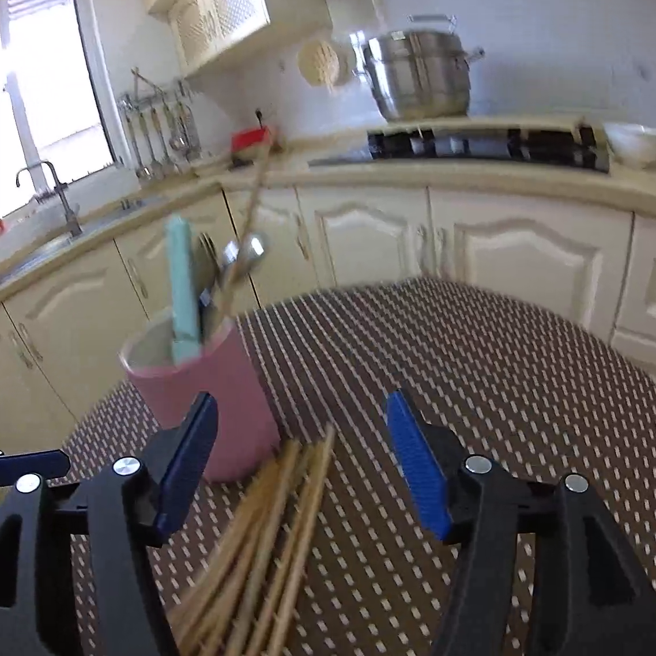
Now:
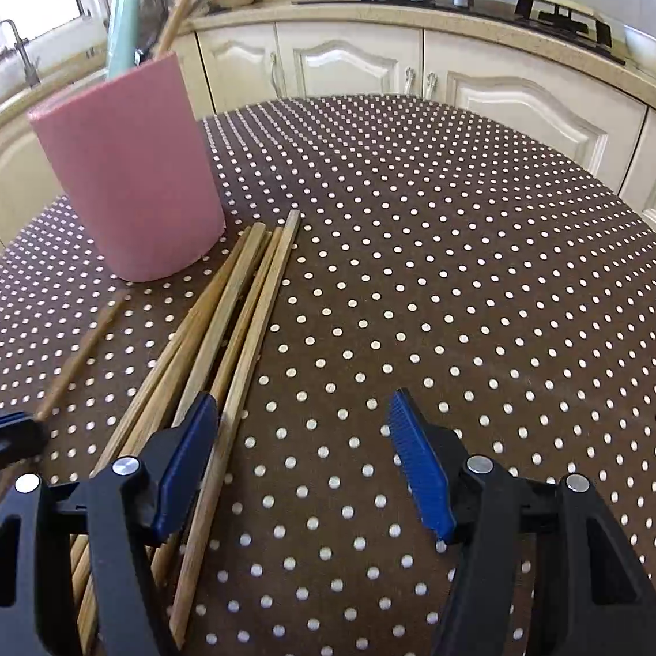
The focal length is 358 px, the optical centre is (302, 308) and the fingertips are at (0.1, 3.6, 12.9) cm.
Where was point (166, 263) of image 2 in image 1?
[226, 468]
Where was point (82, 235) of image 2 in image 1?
[149, 418]
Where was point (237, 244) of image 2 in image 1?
[289, 456]
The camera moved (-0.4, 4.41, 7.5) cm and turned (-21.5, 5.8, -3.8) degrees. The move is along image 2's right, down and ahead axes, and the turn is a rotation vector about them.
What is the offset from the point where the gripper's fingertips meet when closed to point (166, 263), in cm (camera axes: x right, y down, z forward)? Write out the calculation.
Match in image 1: (226, 468)
Lens distortion: too large to triangulate
Depth by eye ≈ 18.4 cm
Right of the camera ≈ -7.4 cm
Down from the camera ≈ -2.5 cm
Offset = (right, down, depth) - fingertips = (-7.4, -2.5, 18.4) - (0.1, 3.6, 12.9) = (-7.5, -6.1, 5.5) cm
Between the fingers? no
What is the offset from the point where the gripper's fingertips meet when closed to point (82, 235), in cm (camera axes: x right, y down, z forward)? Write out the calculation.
Match in image 1: (149, 418)
Lens distortion: too large to triangulate
Depth by eye ≈ 23.3 cm
Right of the camera ≈ -16.9 cm
Down from the camera ≈ -5.6 cm
Offset = (right, down, depth) - fingertips = (-16.9, -5.6, 23.3) - (0.1, 3.6, 12.9) = (-17.0, -9.2, 10.4) cm
Between the fingers? no
